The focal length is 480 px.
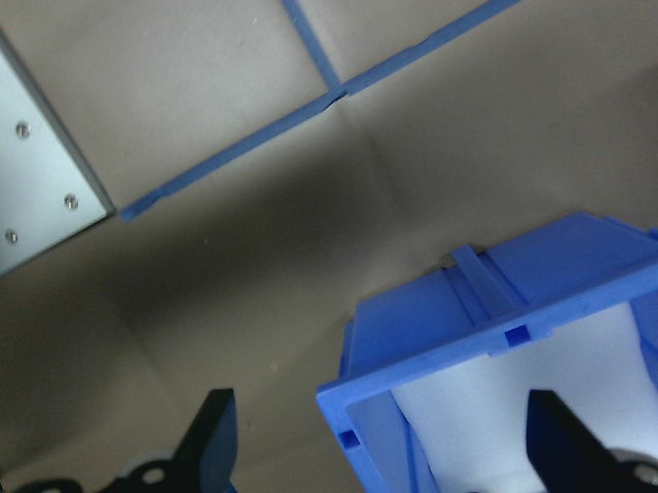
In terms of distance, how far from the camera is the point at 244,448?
0.395m

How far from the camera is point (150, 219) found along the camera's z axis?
357 mm

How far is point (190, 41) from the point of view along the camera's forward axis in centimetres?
32.5

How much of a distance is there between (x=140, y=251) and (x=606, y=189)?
0.337 m

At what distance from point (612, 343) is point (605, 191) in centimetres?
10.7

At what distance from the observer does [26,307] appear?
15.11 inches

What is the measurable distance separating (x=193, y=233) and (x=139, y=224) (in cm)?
4.2

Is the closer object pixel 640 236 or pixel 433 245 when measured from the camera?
pixel 640 236

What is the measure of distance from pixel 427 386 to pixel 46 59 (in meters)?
0.360

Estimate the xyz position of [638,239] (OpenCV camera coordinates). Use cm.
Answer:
(16.8, -0.4, 26.1)

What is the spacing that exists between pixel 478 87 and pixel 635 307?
182 mm

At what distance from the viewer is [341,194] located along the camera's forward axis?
33.9 cm

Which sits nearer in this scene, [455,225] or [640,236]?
[640,236]

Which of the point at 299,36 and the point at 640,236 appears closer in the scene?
the point at 640,236

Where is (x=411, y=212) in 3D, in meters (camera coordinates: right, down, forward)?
(0.056, -0.025, 0.338)

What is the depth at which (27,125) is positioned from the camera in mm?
337

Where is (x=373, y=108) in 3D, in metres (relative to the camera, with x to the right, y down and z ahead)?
(0.027, -0.094, 0.323)

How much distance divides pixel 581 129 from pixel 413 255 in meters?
0.138

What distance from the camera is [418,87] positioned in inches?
12.52

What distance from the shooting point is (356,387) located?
9.09 inches

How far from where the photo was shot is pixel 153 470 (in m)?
0.102
